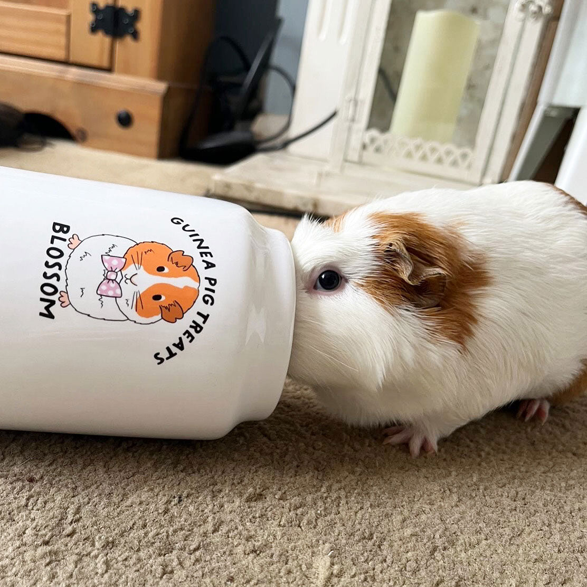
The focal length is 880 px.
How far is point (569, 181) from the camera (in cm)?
86.7
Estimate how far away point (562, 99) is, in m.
0.91
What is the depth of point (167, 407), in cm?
50.2
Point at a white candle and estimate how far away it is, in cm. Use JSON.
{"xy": [434, 74], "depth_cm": 95.2}
